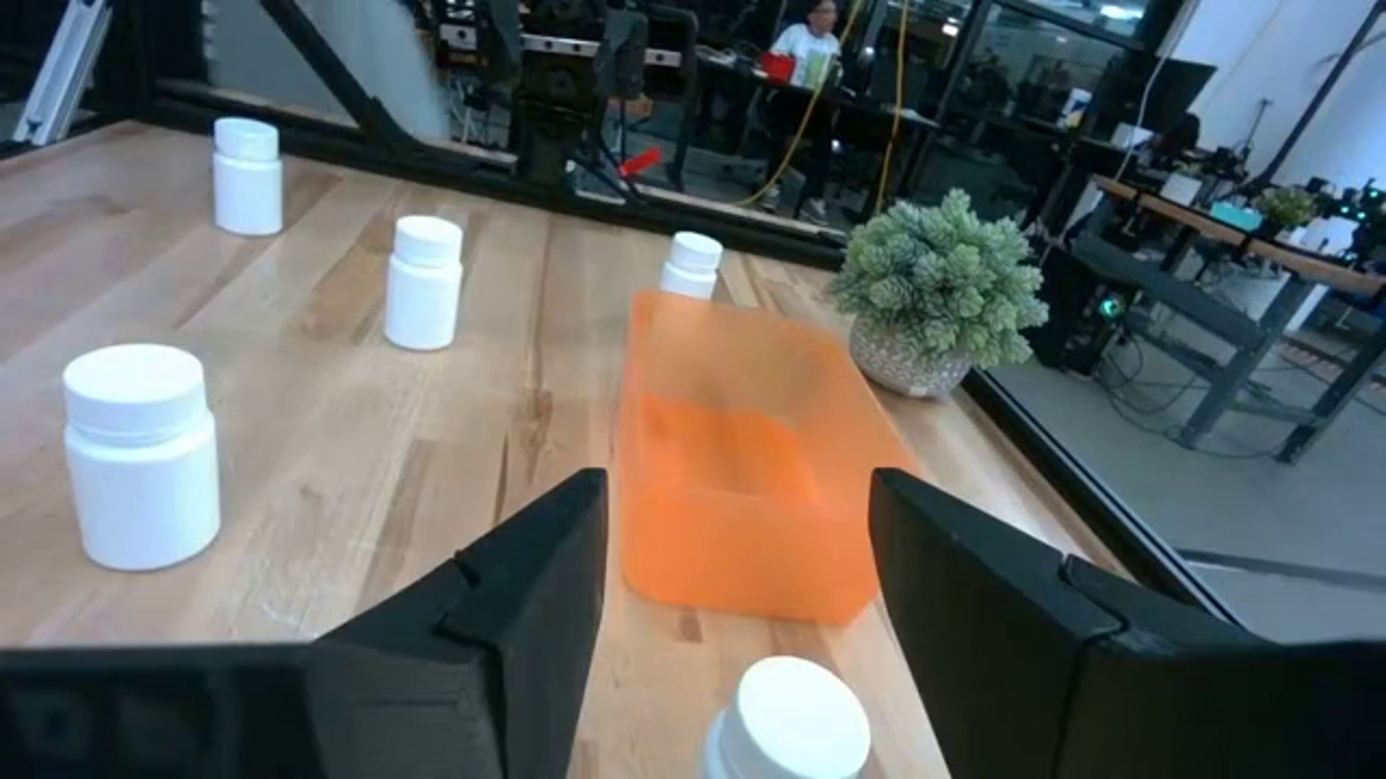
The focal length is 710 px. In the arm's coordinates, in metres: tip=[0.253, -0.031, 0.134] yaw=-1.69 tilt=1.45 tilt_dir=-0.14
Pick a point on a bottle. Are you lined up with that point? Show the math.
Bottle: at (141, 425)
Spot straight below the gripper: below the image
Offset right in the image: about -0.172 m
Offset up in the image: about 0.105 m
Image right, in the arm's axes = (cos(yaw), sin(yaw)) = (cos(-1.69), sin(-1.69)) = (-0.119, -0.993)
Image up, in the arm's axes = (-sin(yaw), cos(yaw)) = (0.993, -0.119)
Move = offset right * image right + offset up * image up = -0.172 * (-0.119, -0.993) + 0.105 * (0.993, -0.119) = (0.125, 0.158) m
Goal = tip + move = (0.253, -0.031) + (0.125, 0.158) = (0.378, 0.127) m
Distance to move = sqrt(0.125^2 + 0.158^2) = 0.201 m
Lined up (within 0.02 m)? 0.201 >= 0.02, so no
